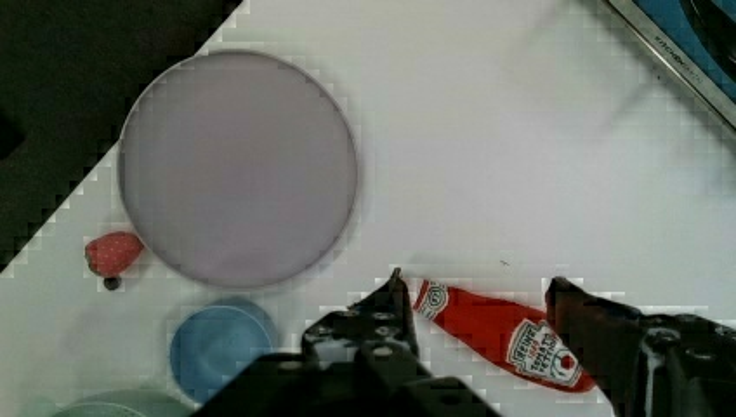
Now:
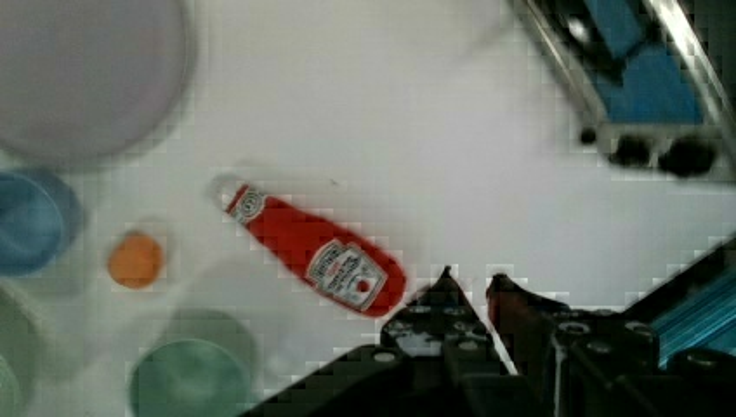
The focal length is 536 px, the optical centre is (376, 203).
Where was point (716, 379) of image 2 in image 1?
on the gripper
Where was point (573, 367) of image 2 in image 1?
on the gripper
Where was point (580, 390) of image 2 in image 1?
on the gripper
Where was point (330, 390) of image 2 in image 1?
on the gripper
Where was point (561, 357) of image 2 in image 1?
on the gripper
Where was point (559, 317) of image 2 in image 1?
on the gripper
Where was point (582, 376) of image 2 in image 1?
on the gripper
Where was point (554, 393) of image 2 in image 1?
on the gripper
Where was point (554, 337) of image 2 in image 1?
on the gripper
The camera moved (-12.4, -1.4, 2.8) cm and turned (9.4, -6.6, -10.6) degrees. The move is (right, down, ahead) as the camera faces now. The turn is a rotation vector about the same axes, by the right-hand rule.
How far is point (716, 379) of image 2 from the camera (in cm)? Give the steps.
In image 1: it moves with the camera, so can't triangulate
Depth by eye ~ 10.2 cm
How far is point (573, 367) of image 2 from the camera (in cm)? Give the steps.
In image 1: it moves with the camera, so can't triangulate
Depth by eye ~ 12.0 cm
